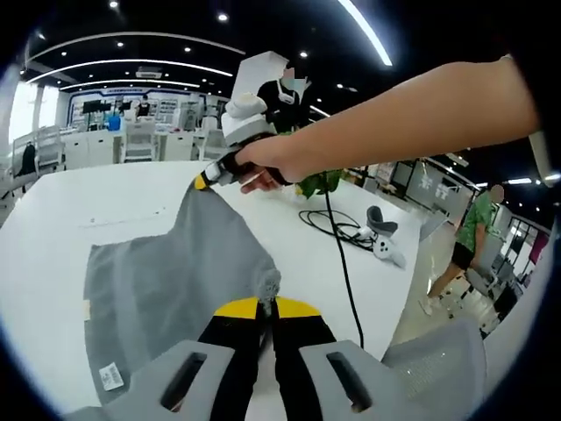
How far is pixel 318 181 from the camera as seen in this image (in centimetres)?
64.6

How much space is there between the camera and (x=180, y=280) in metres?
0.27

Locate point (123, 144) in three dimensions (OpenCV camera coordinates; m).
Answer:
(-2.078, -0.954, 1.773)

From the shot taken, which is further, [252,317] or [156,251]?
[156,251]

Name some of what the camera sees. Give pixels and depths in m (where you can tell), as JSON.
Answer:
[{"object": "white table", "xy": [71, 219]}, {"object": "white controller", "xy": [381, 246], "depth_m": 0.541}]

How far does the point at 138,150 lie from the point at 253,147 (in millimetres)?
2565

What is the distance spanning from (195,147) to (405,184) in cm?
646.3

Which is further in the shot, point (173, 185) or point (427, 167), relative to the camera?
point (427, 167)

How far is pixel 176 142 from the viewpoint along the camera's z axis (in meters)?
2.26

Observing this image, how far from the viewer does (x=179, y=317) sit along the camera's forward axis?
213mm

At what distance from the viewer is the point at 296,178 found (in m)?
0.26

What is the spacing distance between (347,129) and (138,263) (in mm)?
385

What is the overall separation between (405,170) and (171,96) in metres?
8.49

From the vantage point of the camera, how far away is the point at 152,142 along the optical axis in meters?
2.03

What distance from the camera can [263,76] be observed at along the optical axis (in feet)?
9.36

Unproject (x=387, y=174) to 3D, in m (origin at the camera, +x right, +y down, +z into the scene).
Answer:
(4.060, -1.439, 5.729)

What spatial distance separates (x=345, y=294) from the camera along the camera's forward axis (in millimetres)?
356

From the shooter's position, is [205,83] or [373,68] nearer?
[373,68]
